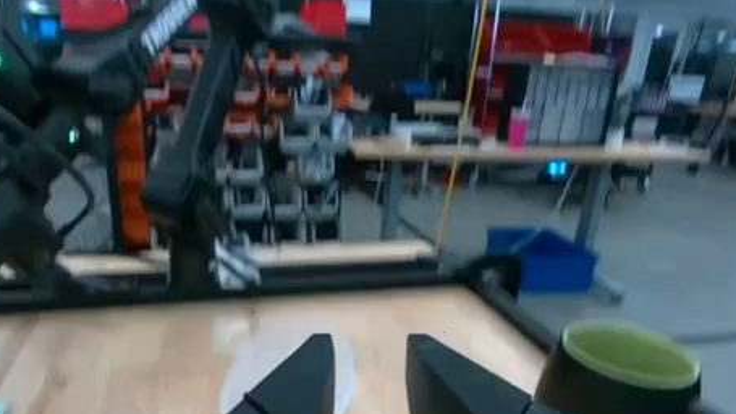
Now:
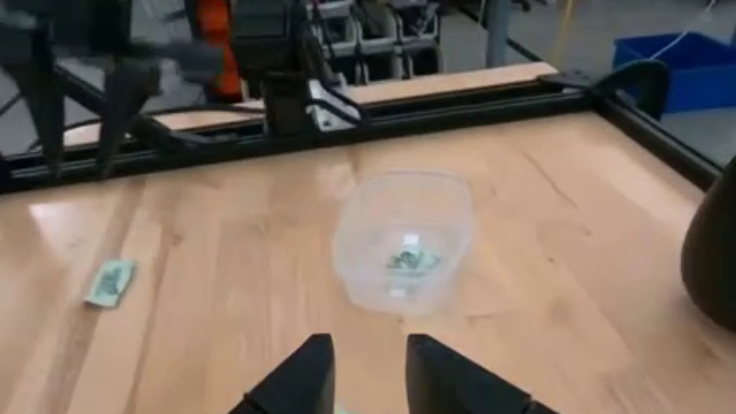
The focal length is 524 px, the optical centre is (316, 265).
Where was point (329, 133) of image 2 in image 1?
[228, 287]
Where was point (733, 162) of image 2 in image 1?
[561, 339]
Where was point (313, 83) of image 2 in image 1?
[217, 240]
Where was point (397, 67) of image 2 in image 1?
[301, 231]
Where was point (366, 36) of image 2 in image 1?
[274, 202]
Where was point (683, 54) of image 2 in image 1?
[537, 245]
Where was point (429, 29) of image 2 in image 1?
[331, 201]
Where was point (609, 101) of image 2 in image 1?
[475, 278]
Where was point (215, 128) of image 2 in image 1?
[118, 275]
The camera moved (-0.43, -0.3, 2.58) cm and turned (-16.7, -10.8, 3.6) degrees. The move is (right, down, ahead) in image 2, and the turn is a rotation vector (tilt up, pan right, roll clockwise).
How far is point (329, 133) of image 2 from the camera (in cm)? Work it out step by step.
In image 1: (228, 287)
Lens distortion: small
Without the rotation = (228, 287) rotated by (16.7, 10.8, -3.6) degrees = (324, 134)
Disparity in x = 324 - 329 = -5 px, too small to triangulate
Estimated depth ≈ 61.0 cm
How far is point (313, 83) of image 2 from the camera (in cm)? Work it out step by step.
In image 1: (217, 240)
Lens distortion: small
Without the rotation = (217, 240) rotated by (16.7, 10.8, -3.6) degrees = (308, 85)
Disparity in x = 308 - 313 = -5 px, too small to triangulate
Estimated depth ≈ 59.3 cm
